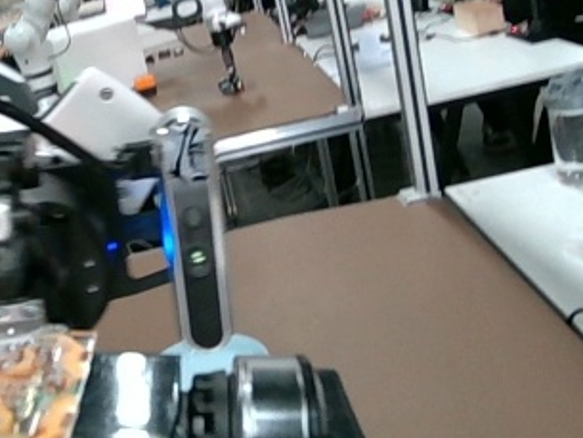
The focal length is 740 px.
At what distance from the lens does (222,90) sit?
2580mm

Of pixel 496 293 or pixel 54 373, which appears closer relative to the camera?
pixel 54 373

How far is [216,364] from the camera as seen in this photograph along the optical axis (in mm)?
492

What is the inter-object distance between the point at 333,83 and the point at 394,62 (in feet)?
3.241

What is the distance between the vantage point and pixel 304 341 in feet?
3.618

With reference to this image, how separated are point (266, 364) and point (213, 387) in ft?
0.039

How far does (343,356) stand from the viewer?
1054mm

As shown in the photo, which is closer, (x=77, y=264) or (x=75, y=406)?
(x=75, y=406)

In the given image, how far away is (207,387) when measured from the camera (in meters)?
0.136

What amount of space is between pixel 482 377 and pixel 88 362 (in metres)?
0.891

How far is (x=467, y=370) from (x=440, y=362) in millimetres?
37

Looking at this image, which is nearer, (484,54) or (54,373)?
(54,373)

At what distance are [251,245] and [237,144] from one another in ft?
2.207

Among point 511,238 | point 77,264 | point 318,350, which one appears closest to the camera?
point 77,264

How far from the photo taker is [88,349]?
138 mm

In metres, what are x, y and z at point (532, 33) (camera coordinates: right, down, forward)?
(0.840, -0.655, 2.663)

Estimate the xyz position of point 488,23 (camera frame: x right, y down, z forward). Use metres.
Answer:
(0.740, -0.741, 2.846)

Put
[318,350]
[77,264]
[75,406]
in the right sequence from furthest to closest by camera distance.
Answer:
[318,350] > [77,264] > [75,406]

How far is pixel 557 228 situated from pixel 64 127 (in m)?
1.081

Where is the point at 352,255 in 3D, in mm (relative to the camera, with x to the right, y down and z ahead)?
(101, 60, 1312)

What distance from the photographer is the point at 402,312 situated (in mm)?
1126

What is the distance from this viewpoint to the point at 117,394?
0.422ft

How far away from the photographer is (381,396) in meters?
0.962
